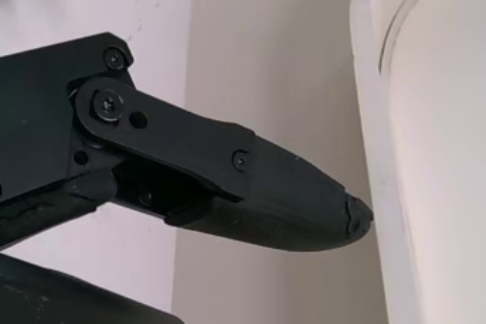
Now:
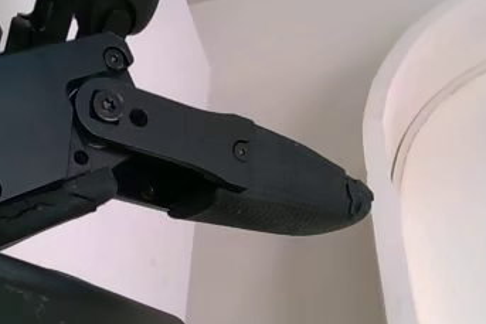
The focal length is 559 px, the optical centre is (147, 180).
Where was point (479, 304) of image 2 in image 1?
[465, 180]
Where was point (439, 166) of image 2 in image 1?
[429, 47]
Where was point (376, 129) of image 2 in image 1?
[364, 12]
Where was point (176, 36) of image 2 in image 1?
out of view
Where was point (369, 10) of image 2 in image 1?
out of view
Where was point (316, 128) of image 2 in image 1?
[305, 17]
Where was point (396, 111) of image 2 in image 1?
out of view
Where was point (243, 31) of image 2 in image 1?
out of view
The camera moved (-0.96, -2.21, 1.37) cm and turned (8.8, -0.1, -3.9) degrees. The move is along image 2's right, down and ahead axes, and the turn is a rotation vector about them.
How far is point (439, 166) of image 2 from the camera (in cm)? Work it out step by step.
Match in image 1: (429, 47)
Lens distortion: small
Without the rotation = (429, 47) rotated by (-8.8, 0.1, 3.9) degrees = (429, 154)
Disparity in y = 154 - 166 = -12 px
Pixels from centre = 154 - 180 = -26 px
Depth = (focal length * move down - pixels from centre * move ahead) / disparity = (559 * (-2.21) - (-26) * 1.37) / (-12) = (-1235.39 - (-35.62)) / (-12) = -1199.77 / (-12) = 100.0 cm
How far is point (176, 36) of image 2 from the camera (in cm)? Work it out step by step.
Match in image 1: out of view, so can't triangulate
Depth by eye: about 90.1 cm
